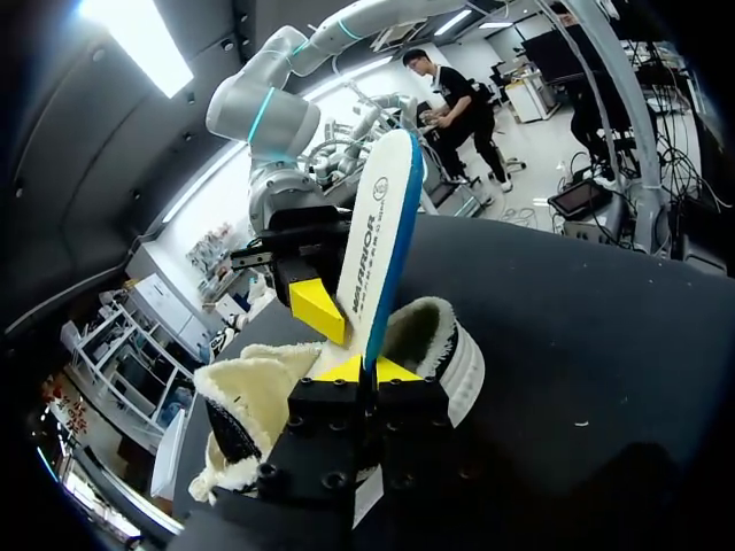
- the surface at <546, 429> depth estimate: 8 cm
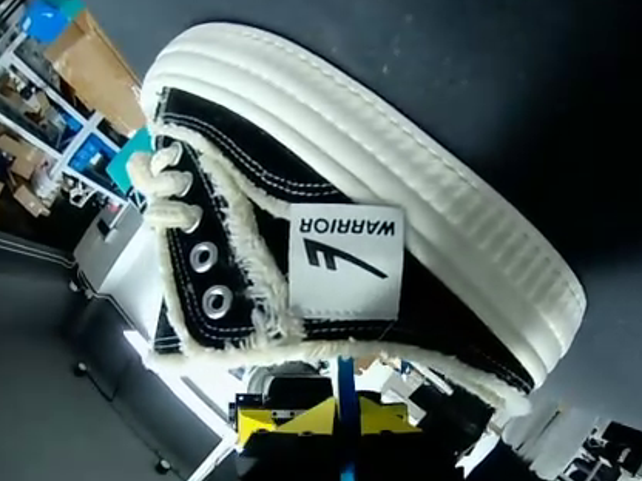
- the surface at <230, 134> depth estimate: 11 cm
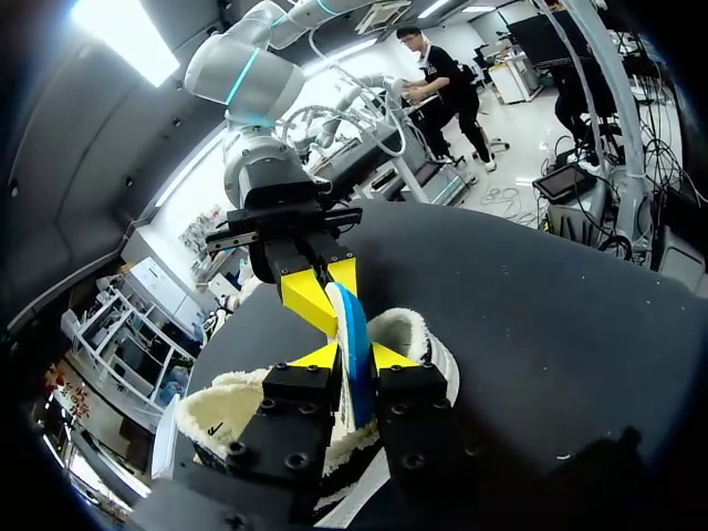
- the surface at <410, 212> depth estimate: 33 cm
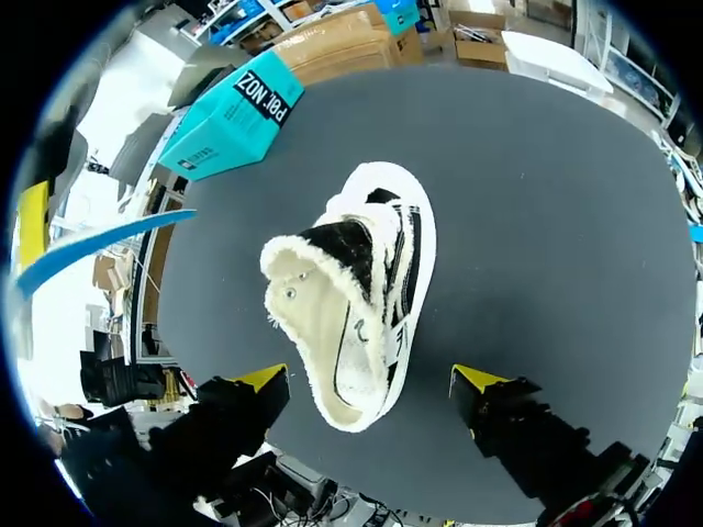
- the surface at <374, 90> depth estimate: 31 cm
